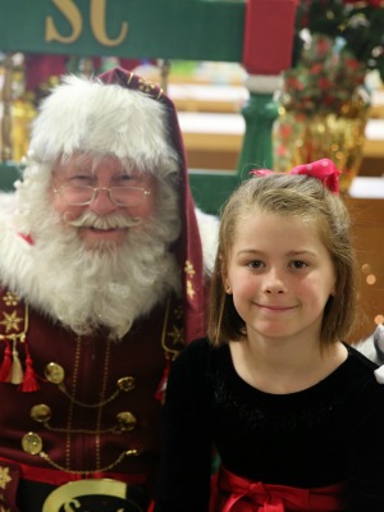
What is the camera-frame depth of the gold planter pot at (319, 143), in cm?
221.9
